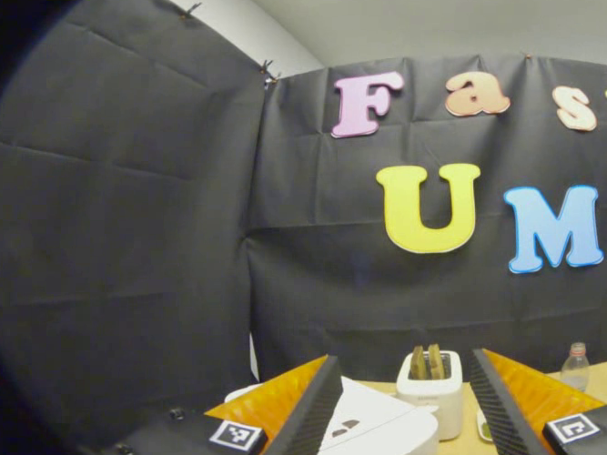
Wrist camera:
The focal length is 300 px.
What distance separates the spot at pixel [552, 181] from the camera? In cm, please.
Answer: 58.5 centimeters.
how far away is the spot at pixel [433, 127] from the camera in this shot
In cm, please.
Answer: 76.5 centimeters.
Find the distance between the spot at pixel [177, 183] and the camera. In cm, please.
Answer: 84.0 centimeters.
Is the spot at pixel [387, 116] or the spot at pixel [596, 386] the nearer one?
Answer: The spot at pixel [596, 386].
